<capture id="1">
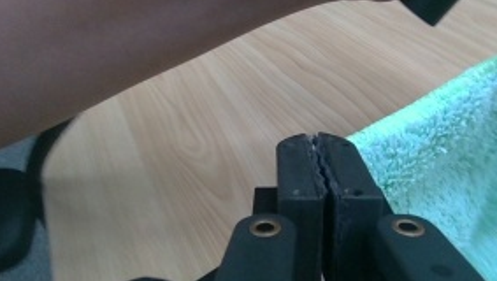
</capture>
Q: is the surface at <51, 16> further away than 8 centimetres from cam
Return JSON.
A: {"estimate": true}
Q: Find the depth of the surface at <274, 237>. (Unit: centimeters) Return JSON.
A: {"estimate_cm": 6.8}
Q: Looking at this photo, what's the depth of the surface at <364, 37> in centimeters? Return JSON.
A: {"estimate_cm": 34.8}
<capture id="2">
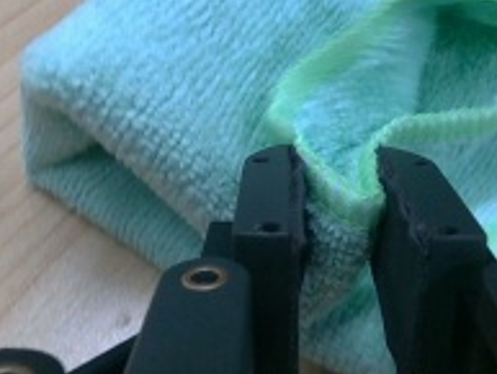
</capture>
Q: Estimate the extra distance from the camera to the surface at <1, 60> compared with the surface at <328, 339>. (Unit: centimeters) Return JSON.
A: {"estimate_cm": 6.0}
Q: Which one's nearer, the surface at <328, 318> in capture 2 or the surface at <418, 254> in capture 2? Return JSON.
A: {"estimate": "surface at <418, 254> in capture 2"}
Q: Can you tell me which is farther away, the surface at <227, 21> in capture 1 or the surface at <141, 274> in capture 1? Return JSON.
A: {"estimate": "surface at <141, 274> in capture 1"}
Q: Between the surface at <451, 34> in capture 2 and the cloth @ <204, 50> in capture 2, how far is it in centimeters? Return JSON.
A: {"estimate_cm": 7.3}
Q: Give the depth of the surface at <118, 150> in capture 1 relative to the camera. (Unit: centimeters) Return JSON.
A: {"estimate_cm": 27.3}
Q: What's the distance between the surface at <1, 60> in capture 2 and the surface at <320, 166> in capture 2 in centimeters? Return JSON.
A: {"estimate_cm": 10.6}
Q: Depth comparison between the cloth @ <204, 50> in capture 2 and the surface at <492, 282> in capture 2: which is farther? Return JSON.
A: {"estimate": "cloth @ <204, 50> in capture 2"}
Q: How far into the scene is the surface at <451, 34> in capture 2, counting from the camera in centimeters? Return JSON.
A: {"estimate_cm": 14.7}
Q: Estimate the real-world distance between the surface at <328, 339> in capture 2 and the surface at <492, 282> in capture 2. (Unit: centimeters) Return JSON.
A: {"estimate_cm": 4.0}
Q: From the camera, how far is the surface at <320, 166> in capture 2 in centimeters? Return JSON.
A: {"estimate_cm": 10.0}
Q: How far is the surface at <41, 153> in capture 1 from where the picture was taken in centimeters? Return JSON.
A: {"estimate_cm": 27.1}
